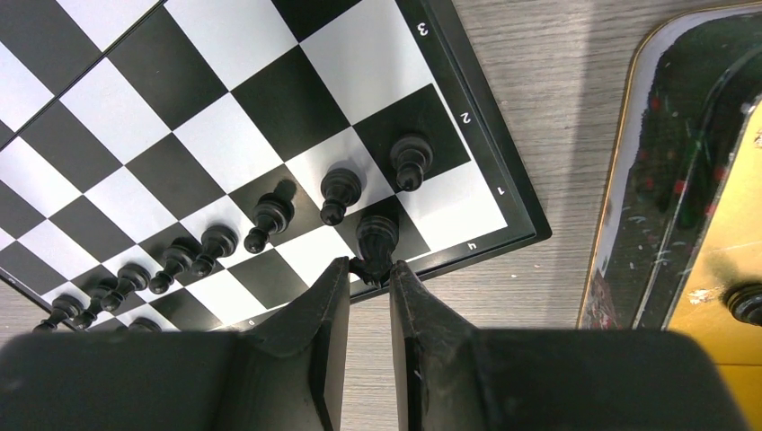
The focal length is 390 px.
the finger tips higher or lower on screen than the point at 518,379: higher
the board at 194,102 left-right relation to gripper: left
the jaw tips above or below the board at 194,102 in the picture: below
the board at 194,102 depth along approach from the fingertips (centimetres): 4.1
